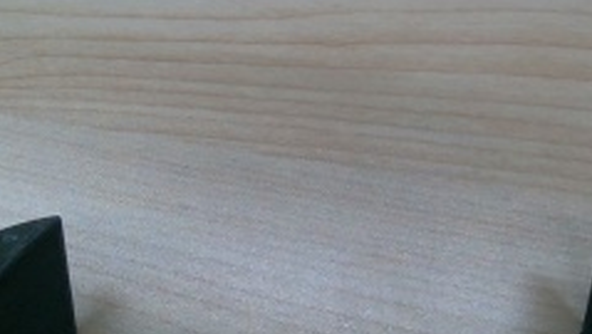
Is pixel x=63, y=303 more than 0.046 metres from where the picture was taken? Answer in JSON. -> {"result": true}
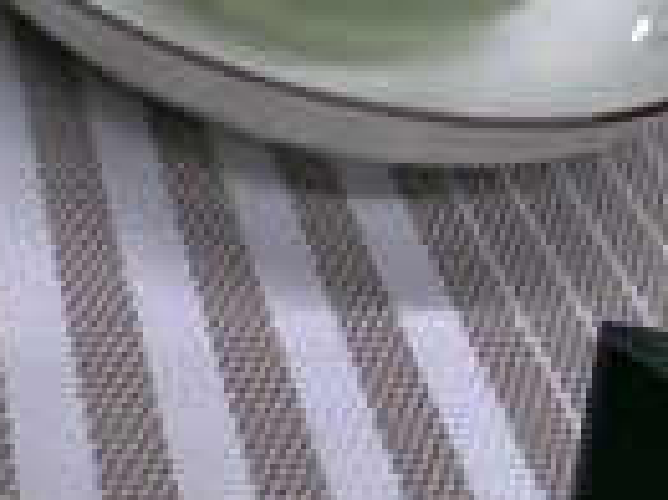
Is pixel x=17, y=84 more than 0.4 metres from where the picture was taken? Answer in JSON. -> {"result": false}
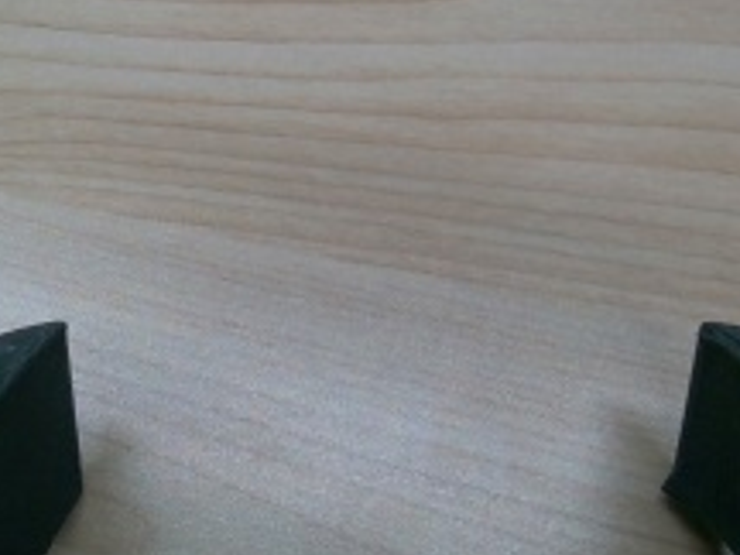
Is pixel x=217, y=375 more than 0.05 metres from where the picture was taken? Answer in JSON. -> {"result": true}
